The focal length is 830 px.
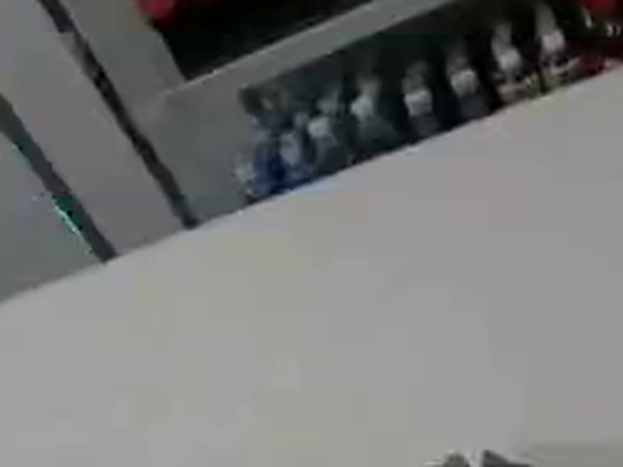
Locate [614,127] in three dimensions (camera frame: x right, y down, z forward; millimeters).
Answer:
(148, -52, 389)

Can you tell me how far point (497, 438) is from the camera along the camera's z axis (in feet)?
0.833

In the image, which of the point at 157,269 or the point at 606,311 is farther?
the point at 157,269

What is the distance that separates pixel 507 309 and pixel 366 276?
93mm

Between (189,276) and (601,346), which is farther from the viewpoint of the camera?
(189,276)

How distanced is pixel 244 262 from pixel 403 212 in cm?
9.9

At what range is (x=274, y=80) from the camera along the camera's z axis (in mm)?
1557

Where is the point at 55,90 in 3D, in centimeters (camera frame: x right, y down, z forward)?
(-56.5, -31.7, 202.8)

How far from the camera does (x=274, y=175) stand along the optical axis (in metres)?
1.348

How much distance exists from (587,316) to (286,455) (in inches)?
4.76

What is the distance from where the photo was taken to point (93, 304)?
527mm

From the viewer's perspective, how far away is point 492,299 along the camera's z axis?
1.052 feet

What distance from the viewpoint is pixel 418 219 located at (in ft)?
1.344

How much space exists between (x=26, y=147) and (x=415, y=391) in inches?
77.11

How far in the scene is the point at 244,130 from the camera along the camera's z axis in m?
1.564

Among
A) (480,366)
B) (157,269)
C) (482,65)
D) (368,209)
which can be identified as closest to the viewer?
(480,366)

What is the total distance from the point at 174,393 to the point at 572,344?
190mm

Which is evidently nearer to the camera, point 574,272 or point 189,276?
point 574,272

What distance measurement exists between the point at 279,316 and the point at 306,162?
0.925 metres

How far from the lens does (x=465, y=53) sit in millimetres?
1327

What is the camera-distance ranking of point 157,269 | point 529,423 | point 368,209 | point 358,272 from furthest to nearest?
point 157,269 > point 368,209 > point 358,272 > point 529,423

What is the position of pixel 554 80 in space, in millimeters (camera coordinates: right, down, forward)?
(349, -219, 1157)

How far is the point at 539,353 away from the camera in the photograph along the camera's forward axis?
0.278 metres
